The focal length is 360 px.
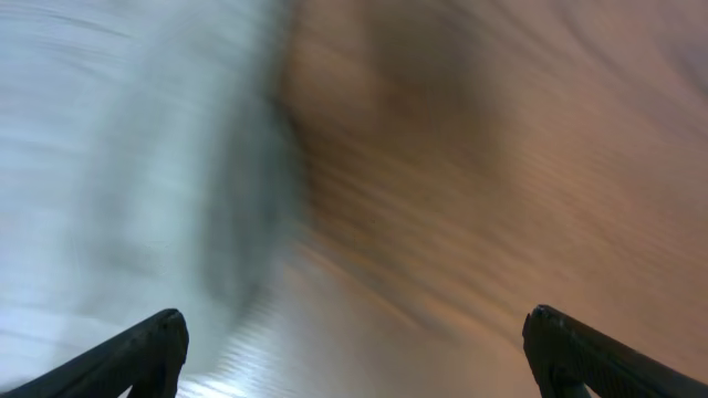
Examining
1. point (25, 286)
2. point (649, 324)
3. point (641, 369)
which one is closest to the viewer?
point (641, 369)

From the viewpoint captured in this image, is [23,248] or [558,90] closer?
[23,248]

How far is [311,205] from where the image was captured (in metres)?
0.219

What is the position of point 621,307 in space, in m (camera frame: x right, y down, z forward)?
(0.180, 0.074, 0.242)

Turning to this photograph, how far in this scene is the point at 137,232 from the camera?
0.669ft

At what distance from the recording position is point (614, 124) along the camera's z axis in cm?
25.2

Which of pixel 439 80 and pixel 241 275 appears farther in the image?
pixel 439 80

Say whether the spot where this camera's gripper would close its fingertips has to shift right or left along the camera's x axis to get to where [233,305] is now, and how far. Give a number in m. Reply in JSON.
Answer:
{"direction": "left", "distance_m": 0.071}

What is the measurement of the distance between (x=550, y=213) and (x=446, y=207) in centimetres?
7.3

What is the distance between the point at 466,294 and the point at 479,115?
0.117 metres

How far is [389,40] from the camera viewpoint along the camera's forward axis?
23.3 centimetres

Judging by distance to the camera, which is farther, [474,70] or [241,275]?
[474,70]

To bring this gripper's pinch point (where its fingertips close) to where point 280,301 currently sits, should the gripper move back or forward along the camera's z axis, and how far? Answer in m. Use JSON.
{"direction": "forward", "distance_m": 0.117}

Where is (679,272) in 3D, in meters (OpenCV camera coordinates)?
(0.227, 0.051, 0.250)

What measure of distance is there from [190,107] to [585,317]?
0.940 feet

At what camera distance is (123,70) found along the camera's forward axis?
0.684 feet

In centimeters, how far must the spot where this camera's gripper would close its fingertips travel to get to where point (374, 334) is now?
13.3

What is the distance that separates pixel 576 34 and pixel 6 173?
1.209 ft

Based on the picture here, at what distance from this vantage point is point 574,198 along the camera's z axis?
0.243 meters

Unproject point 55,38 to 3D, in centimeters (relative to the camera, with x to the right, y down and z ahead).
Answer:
(-17.3, -9.3, 20.5)

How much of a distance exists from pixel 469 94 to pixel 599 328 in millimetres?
180

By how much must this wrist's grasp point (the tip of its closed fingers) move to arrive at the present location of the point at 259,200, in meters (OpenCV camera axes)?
(-0.057, -0.033, 0.119)

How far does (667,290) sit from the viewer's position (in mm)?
248

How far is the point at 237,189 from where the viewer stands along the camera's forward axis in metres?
0.213

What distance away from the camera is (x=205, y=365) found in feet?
0.671

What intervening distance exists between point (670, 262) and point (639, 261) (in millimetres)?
25

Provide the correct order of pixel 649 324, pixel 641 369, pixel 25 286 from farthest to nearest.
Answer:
pixel 649 324 > pixel 25 286 > pixel 641 369
